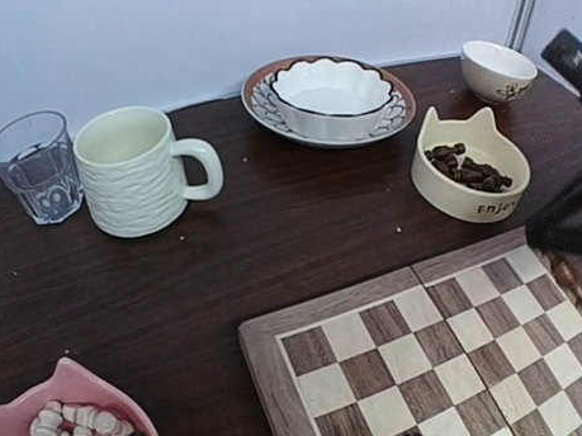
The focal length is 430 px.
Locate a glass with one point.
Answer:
[36, 166]

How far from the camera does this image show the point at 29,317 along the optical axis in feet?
1.025

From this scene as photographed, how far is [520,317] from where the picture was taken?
0.298 meters

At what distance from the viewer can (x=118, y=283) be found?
1.122 ft

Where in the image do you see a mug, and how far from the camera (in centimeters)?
(133,169), 32.6 centimeters

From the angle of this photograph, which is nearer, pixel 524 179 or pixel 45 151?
pixel 45 151

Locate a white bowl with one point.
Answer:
[330, 90]

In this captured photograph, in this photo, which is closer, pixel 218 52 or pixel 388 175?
pixel 388 175

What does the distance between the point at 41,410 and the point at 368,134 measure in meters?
0.403

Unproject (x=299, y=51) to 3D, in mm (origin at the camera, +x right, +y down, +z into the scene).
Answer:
(14, -239, 582)

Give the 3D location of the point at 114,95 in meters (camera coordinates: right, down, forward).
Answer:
(-0.222, -0.158, 0.498)

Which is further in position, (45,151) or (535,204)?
(535,204)

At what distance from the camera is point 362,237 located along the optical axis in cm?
38.4

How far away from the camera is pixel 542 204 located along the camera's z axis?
42.4 centimetres

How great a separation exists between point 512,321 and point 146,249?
31.6cm

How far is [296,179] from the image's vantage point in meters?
0.438

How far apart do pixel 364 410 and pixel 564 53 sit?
0.239 meters

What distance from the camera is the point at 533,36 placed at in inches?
28.82

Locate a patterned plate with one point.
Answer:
(263, 109)

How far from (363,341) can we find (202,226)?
186mm

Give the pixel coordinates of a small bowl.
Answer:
(495, 69)

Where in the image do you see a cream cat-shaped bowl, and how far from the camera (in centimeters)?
(431,179), 40.4 centimeters

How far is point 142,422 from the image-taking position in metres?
0.227
